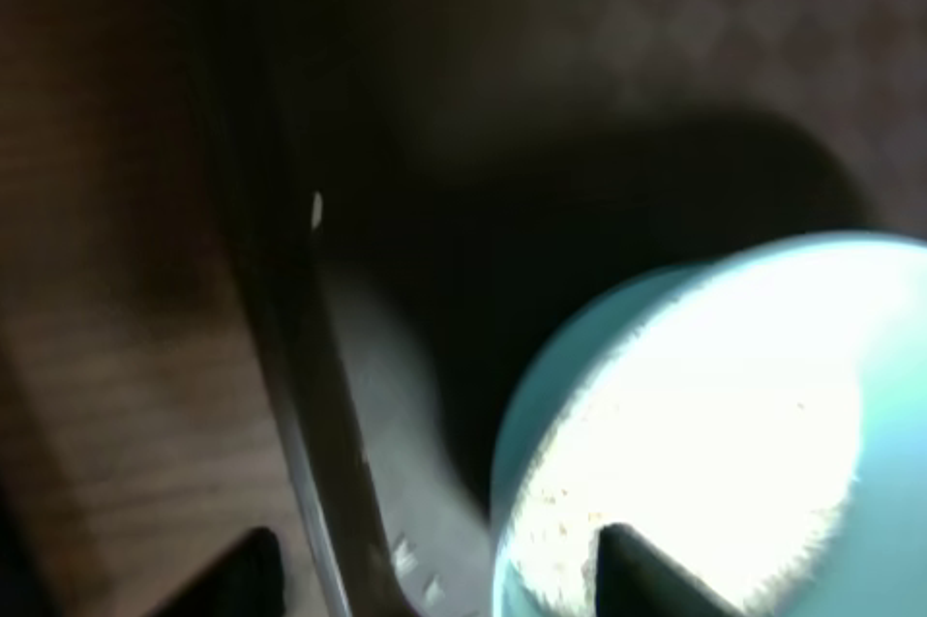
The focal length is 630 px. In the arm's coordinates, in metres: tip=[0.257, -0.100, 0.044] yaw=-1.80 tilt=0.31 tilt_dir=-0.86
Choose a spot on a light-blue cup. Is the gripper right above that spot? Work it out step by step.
Light-blue cup: pixel (918, 608)
Spot straight below the gripper: (391, 432)
Offset right in the picture ≈ 0.117 m
Offset up in the picture ≈ -0.037 m
Picture right, in the arm's axes = (cos(yaw), sin(yaw)) = (cos(-1.80), sin(-1.80)) = (-0.227, -0.974)
Picture up, in the arm's axes = (-sin(yaw), cos(yaw)) = (0.974, -0.227)
Move = offset right × picture right + offset up × picture up = 0.117 × (-0.227, -0.974) + (-0.037) × (0.974, -0.227) = (-0.063, -0.106) m
New position = tip + move = (0.257, -0.100) + (-0.063, -0.106) = (0.194, -0.206) m
Length of the move = √((-0.063)² + (-0.106)²) = 0.123 m
Lined up (within 0.02 m)? 0.123 ≥ 0.02, so no
